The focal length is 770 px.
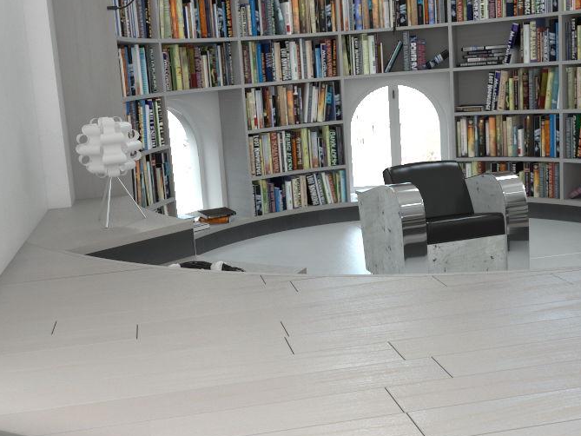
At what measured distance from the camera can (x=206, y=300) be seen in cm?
241

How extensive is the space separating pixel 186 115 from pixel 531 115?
2.86 meters

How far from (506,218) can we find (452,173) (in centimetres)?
58

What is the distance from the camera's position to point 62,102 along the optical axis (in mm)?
4470

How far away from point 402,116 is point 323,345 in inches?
1226

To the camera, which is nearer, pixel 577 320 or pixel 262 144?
pixel 577 320

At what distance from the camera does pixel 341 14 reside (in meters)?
6.57

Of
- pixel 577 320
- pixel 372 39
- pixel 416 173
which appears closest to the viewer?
pixel 577 320

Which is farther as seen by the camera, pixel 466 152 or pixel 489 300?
pixel 466 152

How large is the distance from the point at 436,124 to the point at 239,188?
1077 inches

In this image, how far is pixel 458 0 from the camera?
6.44m

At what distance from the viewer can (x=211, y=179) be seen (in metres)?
6.69

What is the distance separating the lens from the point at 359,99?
7.16 m

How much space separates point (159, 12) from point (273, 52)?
4.11 ft

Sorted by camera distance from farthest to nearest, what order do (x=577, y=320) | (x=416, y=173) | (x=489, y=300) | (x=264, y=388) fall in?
(x=416, y=173)
(x=489, y=300)
(x=577, y=320)
(x=264, y=388)

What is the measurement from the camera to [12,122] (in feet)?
11.5

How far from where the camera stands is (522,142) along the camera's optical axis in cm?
645

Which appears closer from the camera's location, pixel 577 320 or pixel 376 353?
pixel 376 353

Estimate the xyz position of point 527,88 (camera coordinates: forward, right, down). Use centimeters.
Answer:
(634, 194, -107)

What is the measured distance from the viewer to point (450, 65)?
21.5ft

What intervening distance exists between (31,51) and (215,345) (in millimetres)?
2828

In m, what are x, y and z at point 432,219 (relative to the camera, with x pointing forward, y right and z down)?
(4.75, 0.87, 0.01)

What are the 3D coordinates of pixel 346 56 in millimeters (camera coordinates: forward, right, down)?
(6676, 490, -1408)
